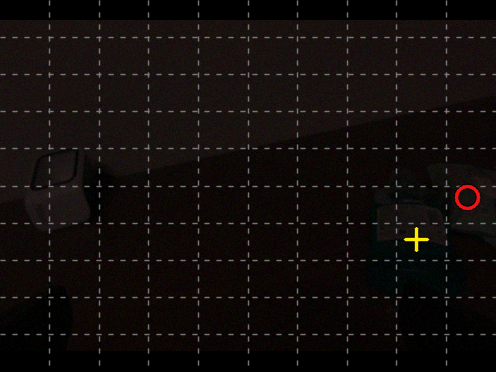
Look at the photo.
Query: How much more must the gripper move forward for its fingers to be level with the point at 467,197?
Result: about 0.232 m
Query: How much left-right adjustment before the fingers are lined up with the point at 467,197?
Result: right by 0.245 m
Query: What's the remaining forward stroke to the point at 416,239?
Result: about 0.176 m
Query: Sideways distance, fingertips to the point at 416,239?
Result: right by 0.166 m
